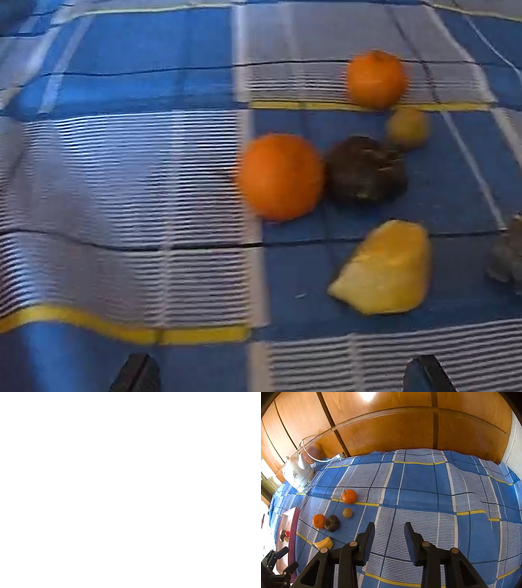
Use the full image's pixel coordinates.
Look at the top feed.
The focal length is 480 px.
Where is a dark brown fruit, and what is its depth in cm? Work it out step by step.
Position in the image: (365, 170)
Opposite edges: (325, 172), (405, 169)
Size in pixels = sqrt((405 - 325)^2 + (172 - 169)^2) = 80 px
True size: about 4.0 cm
Depth = focal length * true size / size in pixels = 480 * 4.0 / 80 = 24.0 cm
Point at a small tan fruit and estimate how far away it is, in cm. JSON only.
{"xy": [407, 127], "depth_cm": 26.7}
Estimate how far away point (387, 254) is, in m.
0.19
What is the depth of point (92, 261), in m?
0.21
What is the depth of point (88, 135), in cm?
27.3
